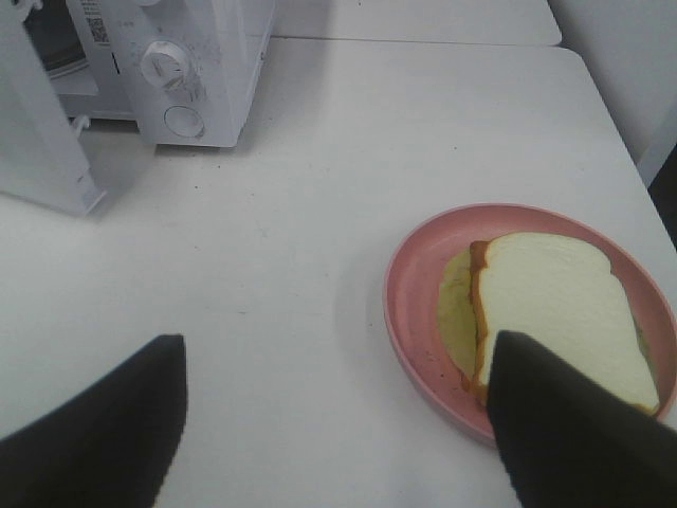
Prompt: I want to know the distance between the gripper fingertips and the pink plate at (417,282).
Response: 30.0 cm

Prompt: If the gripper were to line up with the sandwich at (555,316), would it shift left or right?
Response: right

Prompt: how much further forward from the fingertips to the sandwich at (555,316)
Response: 20.1 cm

